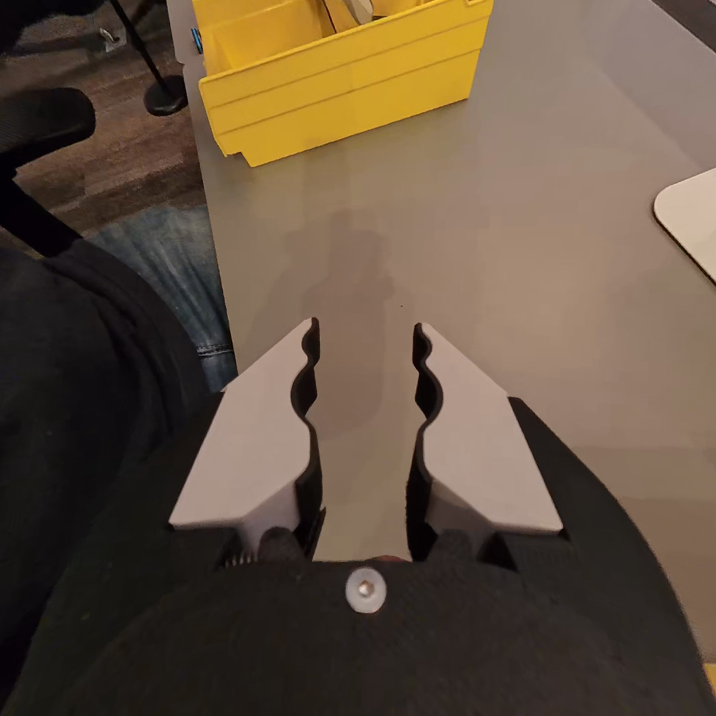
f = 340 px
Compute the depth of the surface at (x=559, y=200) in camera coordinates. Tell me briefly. Looking through the camera, the surface at (x=559, y=200) is about 32.3 cm away.
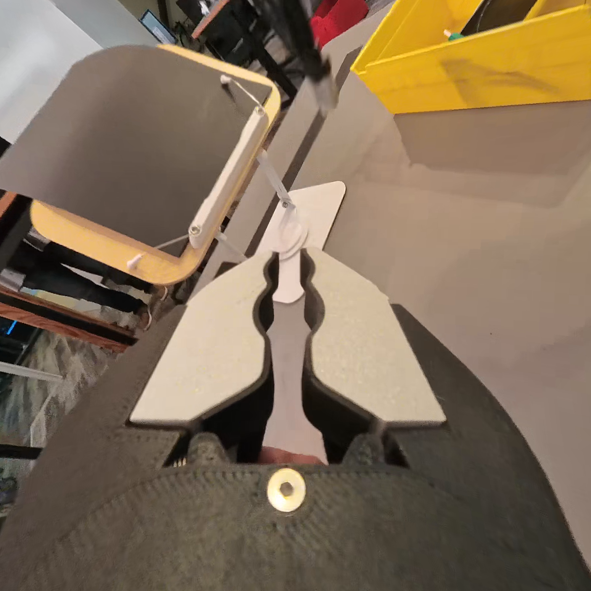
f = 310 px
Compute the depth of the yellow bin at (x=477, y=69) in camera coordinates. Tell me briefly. Looking through the camera, the yellow bin at (x=477, y=69) is about 33.1 cm away.
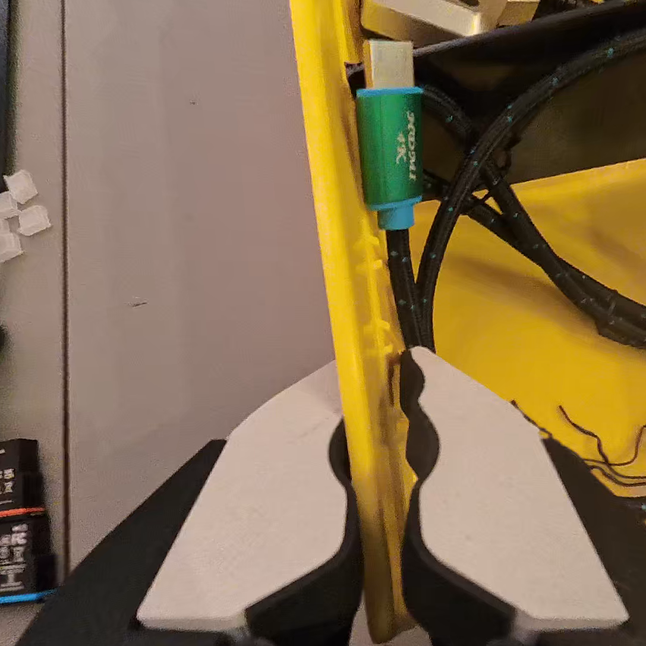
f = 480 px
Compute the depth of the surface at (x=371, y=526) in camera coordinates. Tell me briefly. Looking through the camera, the surface at (x=371, y=526) is about 9.5 cm away.
